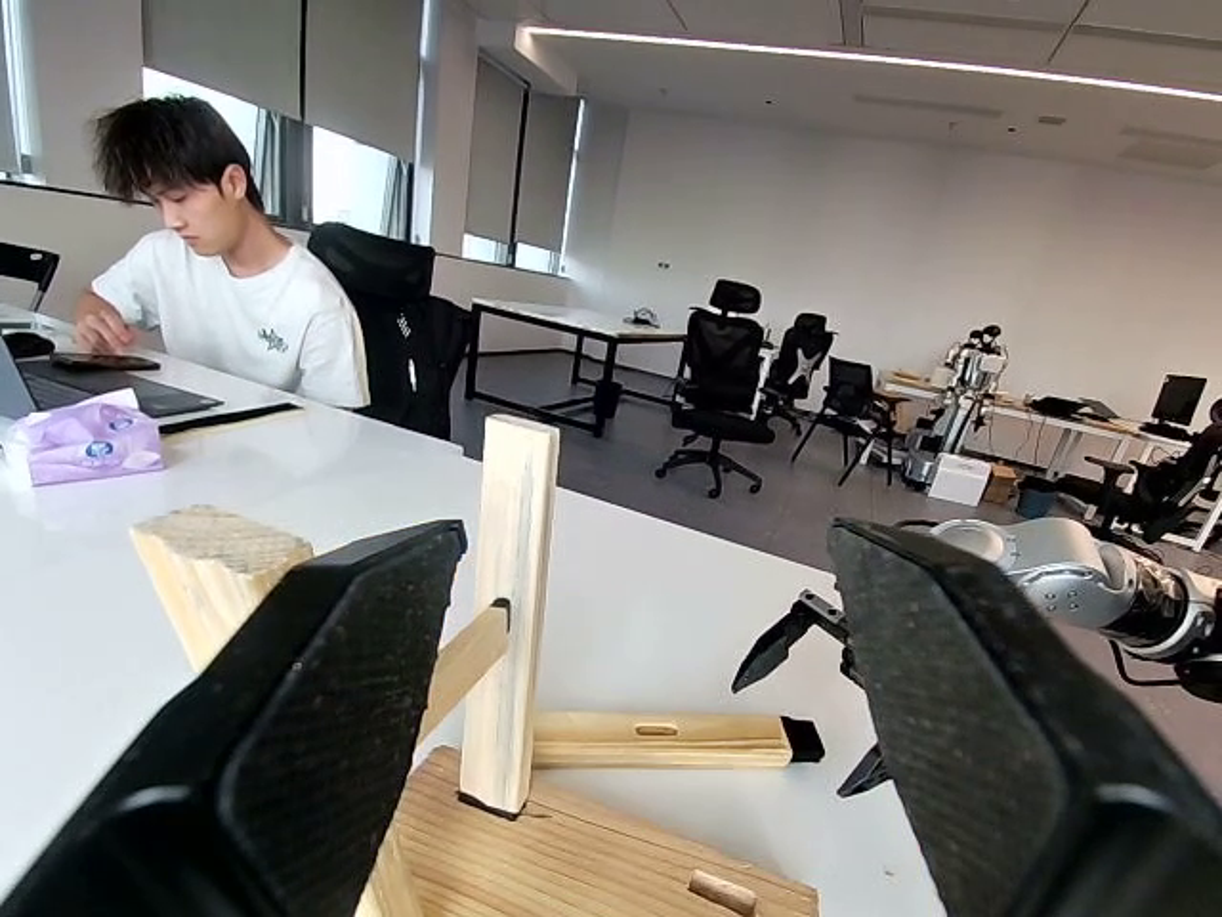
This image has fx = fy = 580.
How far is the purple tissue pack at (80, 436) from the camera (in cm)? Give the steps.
Physical span ≈ 7.9 cm
Opposite edges: (75, 406), (88, 481)
Span in the image = √((88 − 75)² + (481 − 406)²) = 76 px
Distance from the camera = focal length × physical span ÷ span in the image = 580 × 7.9 ÷ 76 = 60.3 cm
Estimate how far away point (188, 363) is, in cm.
103.5
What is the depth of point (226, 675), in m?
0.056
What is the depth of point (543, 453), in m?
0.287
